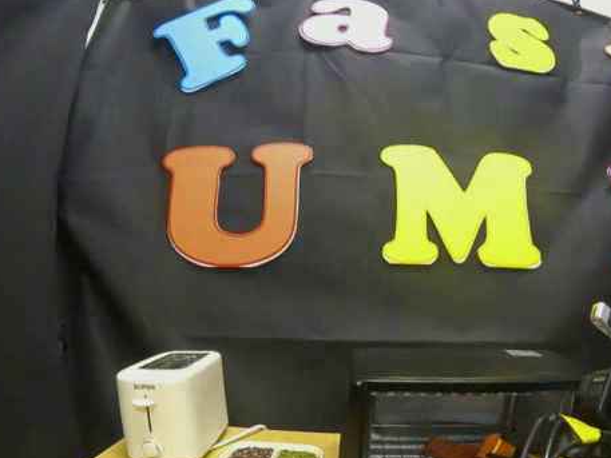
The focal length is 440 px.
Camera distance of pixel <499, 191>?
86.6cm
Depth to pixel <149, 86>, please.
93.8cm
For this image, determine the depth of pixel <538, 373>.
43.9cm
